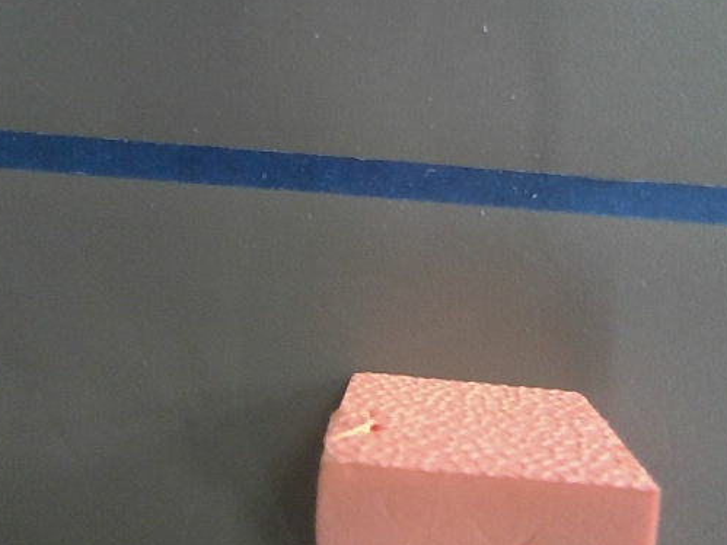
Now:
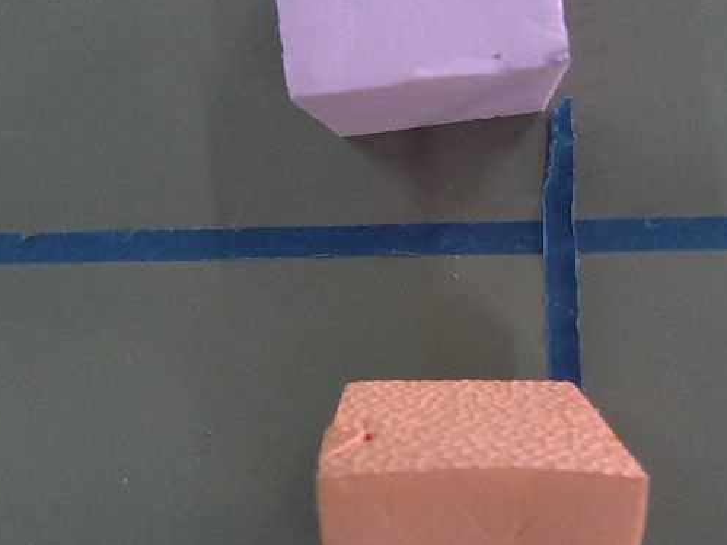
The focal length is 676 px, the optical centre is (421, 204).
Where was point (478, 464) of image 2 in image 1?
moved
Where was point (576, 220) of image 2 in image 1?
out of view
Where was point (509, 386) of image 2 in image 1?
moved
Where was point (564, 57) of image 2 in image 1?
out of view
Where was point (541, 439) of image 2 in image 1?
moved
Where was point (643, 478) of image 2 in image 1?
moved
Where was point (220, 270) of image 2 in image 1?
out of view
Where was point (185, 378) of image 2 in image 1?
out of view
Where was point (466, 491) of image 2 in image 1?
moved
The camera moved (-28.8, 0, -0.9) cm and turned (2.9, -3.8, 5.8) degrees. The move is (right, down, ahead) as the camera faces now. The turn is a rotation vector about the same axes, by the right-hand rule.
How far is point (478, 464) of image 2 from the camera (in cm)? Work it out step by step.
In image 1: it moved, so can't triangulate
Depth by eye: about 11.5 cm
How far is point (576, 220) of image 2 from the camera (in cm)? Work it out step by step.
In image 1: out of view, so can't triangulate
Depth by eye: about 20.1 cm
